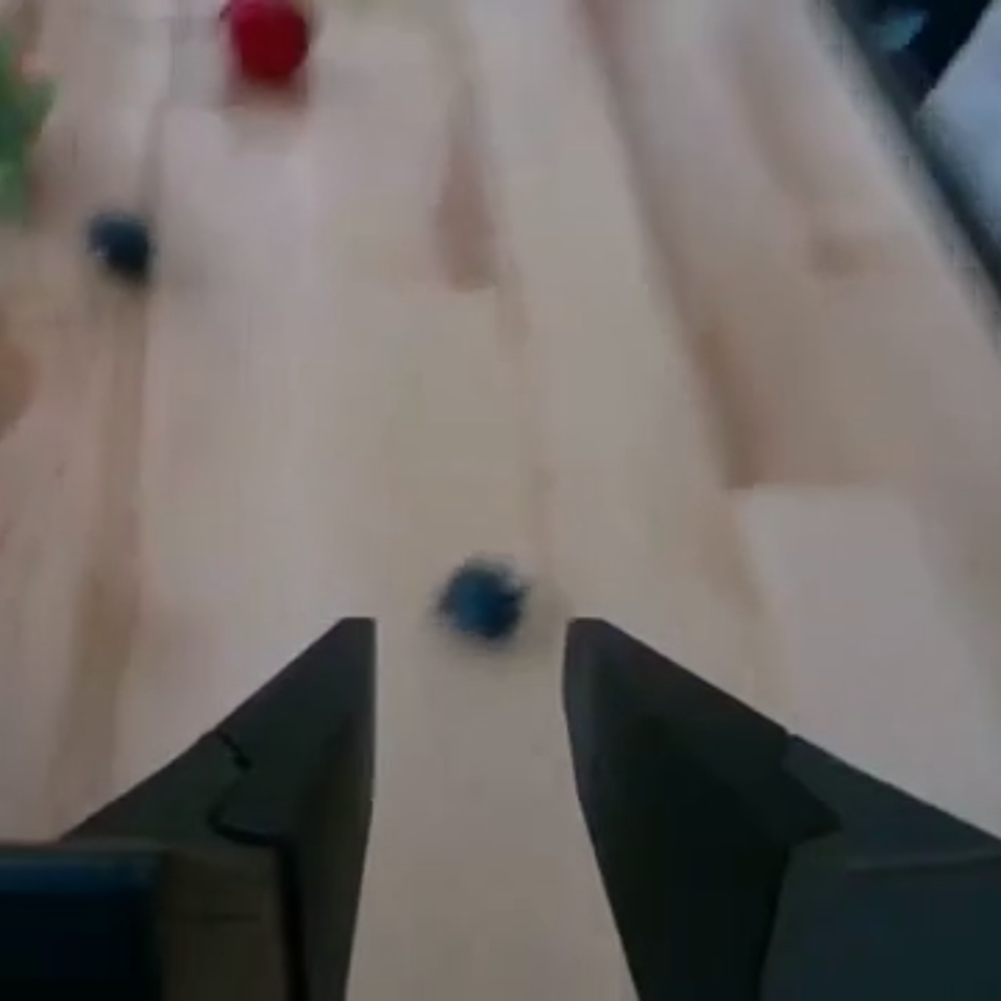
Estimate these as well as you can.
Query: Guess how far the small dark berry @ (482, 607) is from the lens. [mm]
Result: about 168 mm
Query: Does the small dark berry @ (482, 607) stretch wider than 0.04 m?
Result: no
